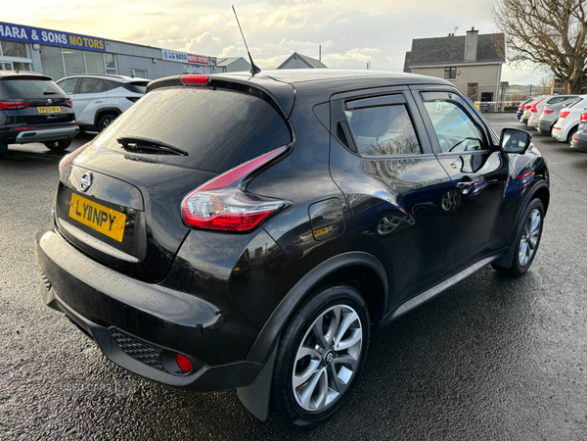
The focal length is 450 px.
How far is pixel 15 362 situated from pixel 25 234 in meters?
2.61

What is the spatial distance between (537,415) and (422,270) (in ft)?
3.11

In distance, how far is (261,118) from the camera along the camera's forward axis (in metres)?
2.09

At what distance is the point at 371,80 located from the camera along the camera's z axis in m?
2.59

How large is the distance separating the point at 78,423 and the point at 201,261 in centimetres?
117

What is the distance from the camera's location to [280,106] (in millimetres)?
2098

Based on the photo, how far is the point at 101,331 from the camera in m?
2.01

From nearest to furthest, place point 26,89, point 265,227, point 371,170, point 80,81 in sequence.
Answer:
point 265,227 < point 371,170 < point 26,89 < point 80,81

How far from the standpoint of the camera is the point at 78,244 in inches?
88.0

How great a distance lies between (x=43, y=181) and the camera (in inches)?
298

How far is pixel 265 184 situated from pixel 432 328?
6.36 ft

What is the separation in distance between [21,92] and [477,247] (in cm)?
887

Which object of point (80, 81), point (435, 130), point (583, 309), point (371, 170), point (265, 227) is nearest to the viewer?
point (265, 227)

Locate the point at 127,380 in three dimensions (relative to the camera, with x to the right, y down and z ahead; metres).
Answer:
(-0.95, 0.91, 2.55)

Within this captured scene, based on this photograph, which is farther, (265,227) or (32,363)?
(32,363)

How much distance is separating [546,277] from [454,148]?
6.19 ft

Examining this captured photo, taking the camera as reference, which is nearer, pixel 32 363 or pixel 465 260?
pixel 32 363

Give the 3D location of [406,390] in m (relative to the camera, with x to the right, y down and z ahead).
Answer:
(0.64, 0.96, 2.54)

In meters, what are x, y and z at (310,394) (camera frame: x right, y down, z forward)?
(0.08, 0.84, 2.16)

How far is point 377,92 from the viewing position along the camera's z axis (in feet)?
8.41

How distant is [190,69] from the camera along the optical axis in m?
35.2

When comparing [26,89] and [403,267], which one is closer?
[403,267]

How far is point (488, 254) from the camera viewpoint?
3.49 m
